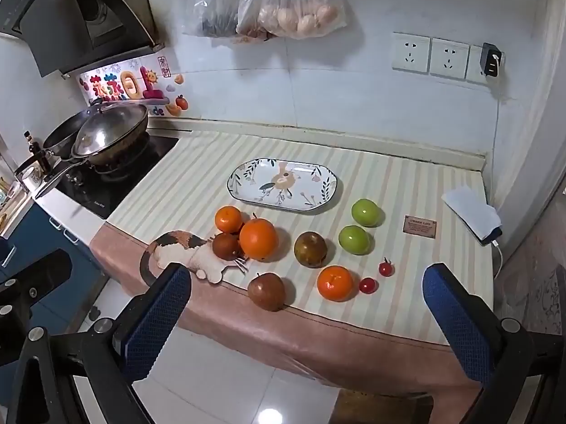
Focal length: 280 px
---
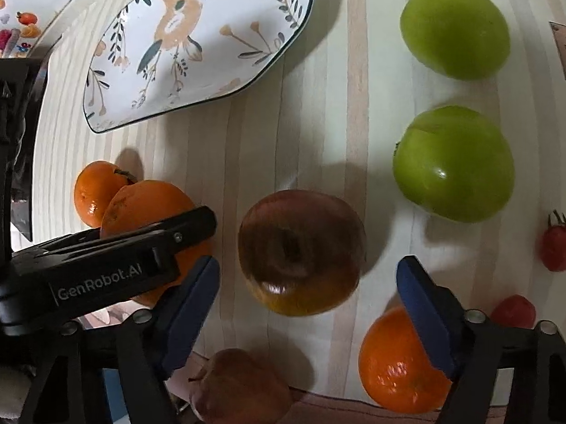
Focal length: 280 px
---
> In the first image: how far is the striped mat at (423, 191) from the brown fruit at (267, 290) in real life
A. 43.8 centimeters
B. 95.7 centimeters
A.
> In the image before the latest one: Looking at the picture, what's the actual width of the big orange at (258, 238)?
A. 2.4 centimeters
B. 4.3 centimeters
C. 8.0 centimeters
C.
